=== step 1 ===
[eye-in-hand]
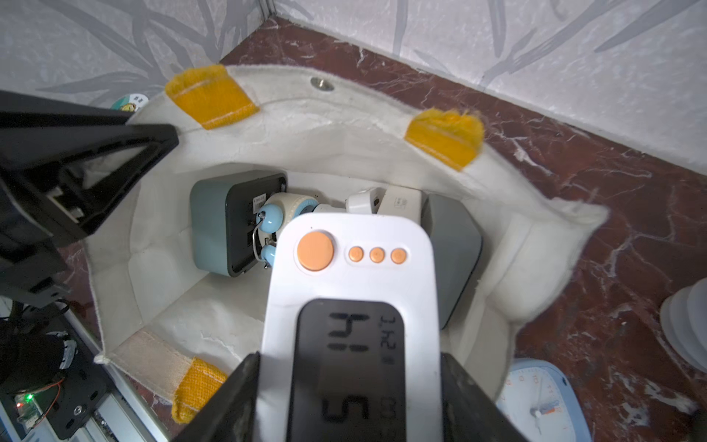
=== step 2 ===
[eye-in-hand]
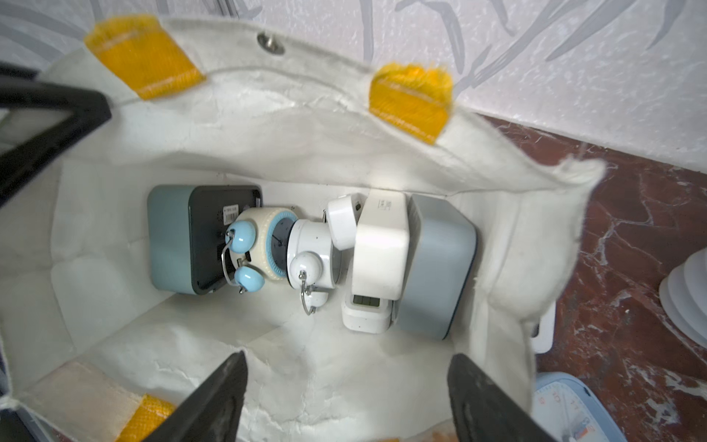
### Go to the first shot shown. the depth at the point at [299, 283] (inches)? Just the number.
3.6

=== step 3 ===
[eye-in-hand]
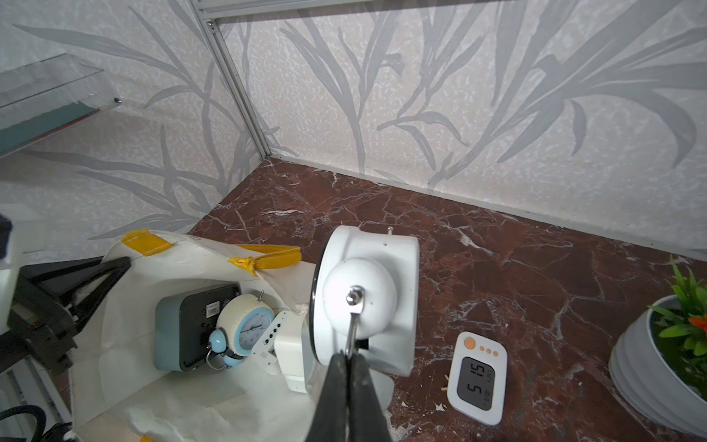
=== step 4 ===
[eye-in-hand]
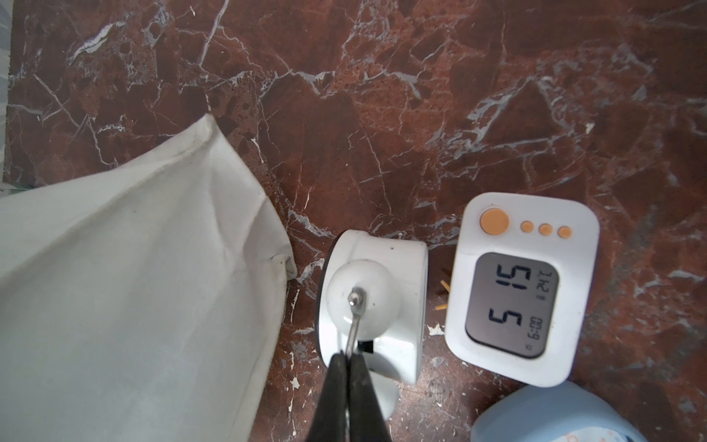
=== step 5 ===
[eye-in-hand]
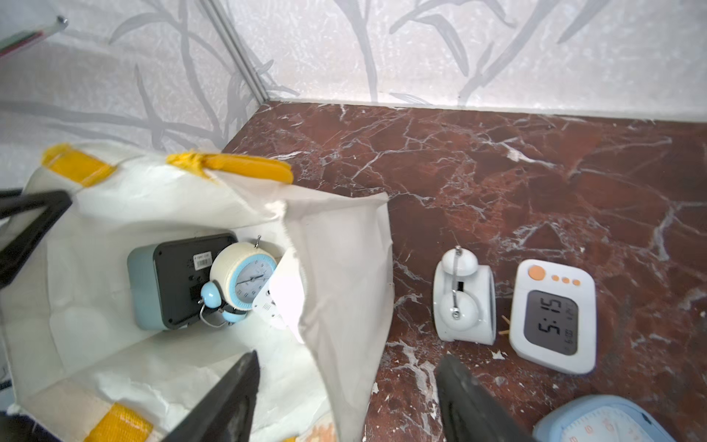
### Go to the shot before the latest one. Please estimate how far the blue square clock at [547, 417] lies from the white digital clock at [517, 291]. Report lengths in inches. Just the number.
2.7

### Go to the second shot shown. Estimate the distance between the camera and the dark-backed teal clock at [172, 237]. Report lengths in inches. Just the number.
8.7

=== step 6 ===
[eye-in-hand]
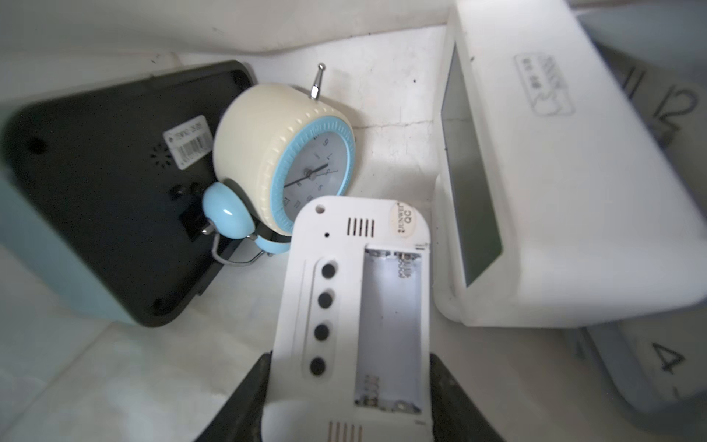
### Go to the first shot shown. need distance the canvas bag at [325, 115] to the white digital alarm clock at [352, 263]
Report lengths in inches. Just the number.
4.5

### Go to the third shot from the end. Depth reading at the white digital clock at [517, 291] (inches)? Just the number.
5.8

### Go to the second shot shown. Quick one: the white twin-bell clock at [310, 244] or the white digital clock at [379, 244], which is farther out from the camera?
white twin-bell clock

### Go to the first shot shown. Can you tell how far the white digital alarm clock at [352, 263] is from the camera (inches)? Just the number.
3.6

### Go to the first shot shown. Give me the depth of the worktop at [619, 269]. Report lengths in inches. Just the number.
13.4

